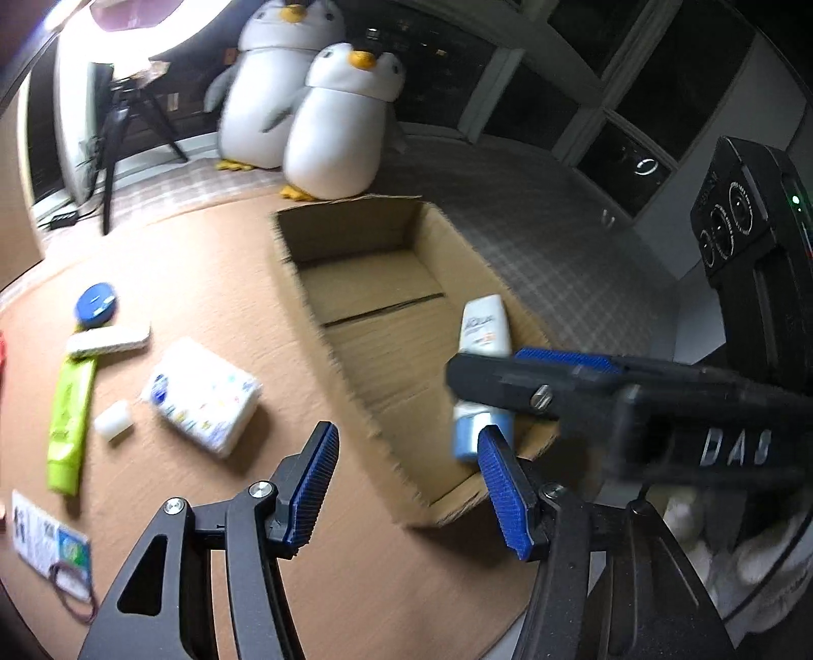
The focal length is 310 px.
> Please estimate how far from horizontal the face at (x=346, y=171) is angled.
Around 88°.
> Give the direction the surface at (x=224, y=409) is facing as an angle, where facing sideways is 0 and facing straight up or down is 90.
Around 88°.
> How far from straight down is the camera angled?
Around 41°.
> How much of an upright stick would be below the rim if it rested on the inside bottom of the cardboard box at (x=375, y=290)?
Around 0.06 m.
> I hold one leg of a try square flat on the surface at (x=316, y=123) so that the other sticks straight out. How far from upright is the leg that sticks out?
Around 78°.
